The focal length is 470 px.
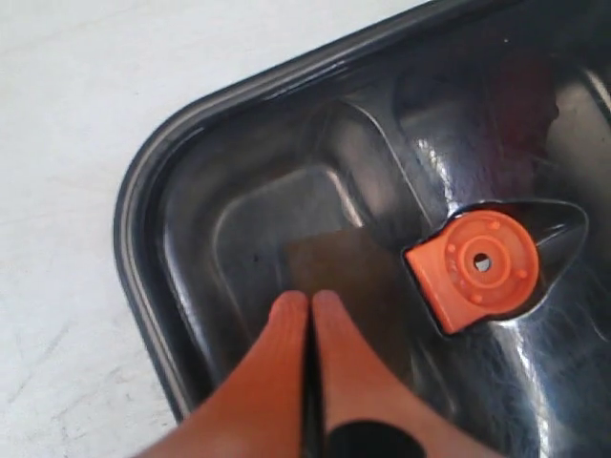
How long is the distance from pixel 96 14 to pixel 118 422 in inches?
5.70

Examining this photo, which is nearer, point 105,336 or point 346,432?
point 346,432

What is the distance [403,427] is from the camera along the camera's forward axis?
65 millimetres

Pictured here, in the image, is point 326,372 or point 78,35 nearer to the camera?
point 326,372

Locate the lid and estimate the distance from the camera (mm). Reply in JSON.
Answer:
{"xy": [240, 143], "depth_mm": 156}

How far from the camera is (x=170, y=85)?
174 mm

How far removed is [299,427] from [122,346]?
11.7cm

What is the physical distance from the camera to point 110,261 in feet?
0.544

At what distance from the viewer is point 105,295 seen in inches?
6.47

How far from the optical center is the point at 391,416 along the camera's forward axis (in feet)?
0.222

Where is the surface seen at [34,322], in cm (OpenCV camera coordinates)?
(-9.1, 3.9, 16.2)

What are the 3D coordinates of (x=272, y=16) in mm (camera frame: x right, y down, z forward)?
(-12, -73, 180)

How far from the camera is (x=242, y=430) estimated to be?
64mm

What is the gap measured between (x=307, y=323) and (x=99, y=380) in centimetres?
9.9

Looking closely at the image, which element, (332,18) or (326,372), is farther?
(332,18)

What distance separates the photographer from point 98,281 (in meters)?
0.165

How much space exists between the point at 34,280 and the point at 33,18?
0.094 m

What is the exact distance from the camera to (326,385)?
0.257 feet
